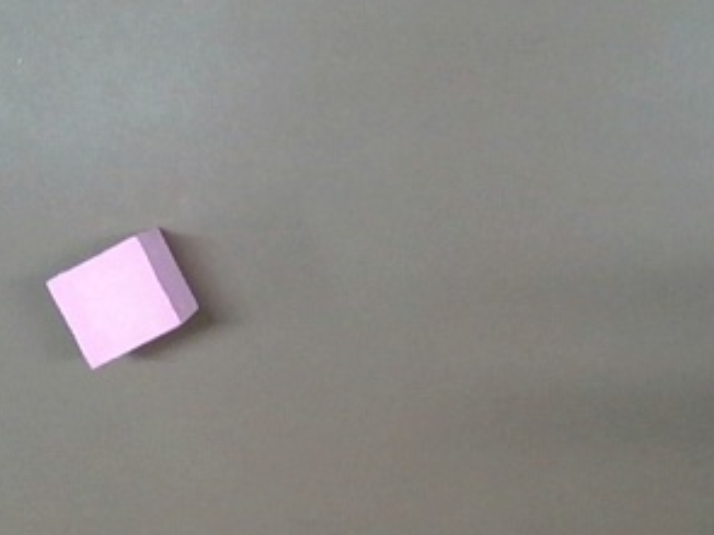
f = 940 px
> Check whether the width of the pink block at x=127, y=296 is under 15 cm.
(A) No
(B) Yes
(B) Yes
